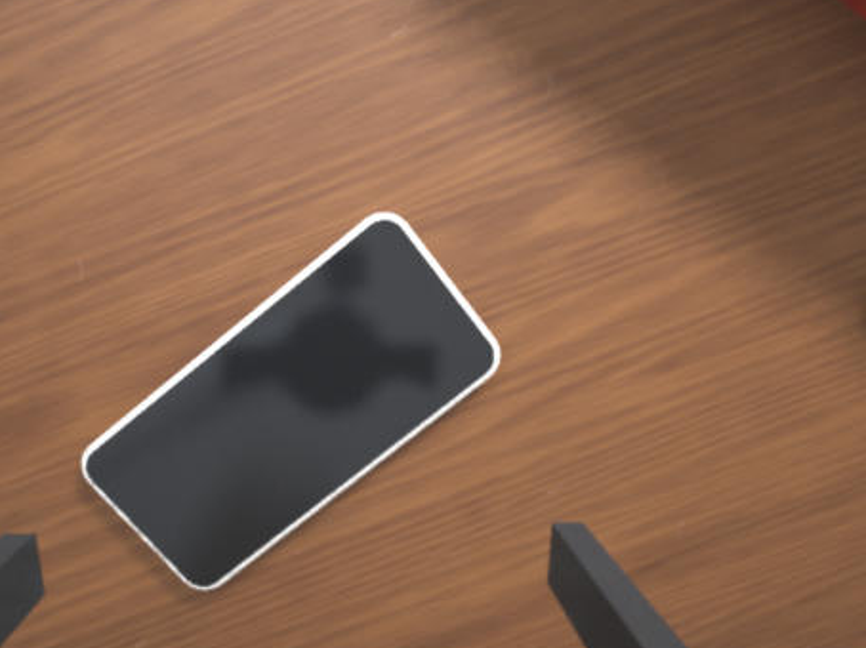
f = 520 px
1. How do I reposition the tool tip sideways and up or down so it's aimed at the phone? [millimetres]
Left 10 millimetres, up 3 millimetres
2. How much should the hand move in the plane at right angles to the fingers to point right at the point at x=4, y=315? [millimetres]
Left 111 millimetres, up 34 millimetres
3. Does the point at x=538, y=405 lie closer than 300 millimetres to the tips of the claw?
Yes
